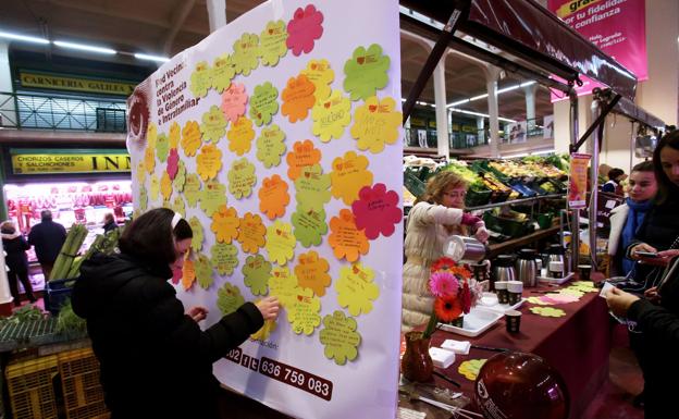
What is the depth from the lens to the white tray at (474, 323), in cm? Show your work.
Edge pixels: (438, 328), (503, 311)
Physical span across the line of sight ≈ 38.0 cm
Apparent span = √((503 − 438)² + (328 − 311)²) = 67 px
Focal length ≈ 370 px
Depth = focal length × physical span ÷ apparent span = 370 × 38.0 ÷ 67 = 209.9 cm
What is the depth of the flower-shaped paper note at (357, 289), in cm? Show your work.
Edge pixels: (357, 262), (357, 316)
Physical span across the line of sight ≈ 13.9 cm
Apparent span = 316 − 262 = 54 px
Depth = focal length × physical span ÷ apparent span = 370 × 13.9 ÷ 54 = 95.2 cm
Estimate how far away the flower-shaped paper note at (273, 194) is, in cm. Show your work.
Edge pixels: (273, 174), (273, 219)
Physical span across the line of sight ≈ 14.1 cm
Apparent span = 219 − 174 = 45 px
Depth = focal length × physical span ÷ apparent span = 370 × 14.1 ÷ 45 = 115.9 cm
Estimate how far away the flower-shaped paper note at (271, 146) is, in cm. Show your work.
Edge pixels: (271, 125), (271, 167)
Physical span across the line of sight ≈ 13.4 cm
Apparent span = 167 − 125 = 42 px
Depth = focal length × physical span ÷ apparent span = 370 × 13.4 ÷ 42 = 118.0 cm
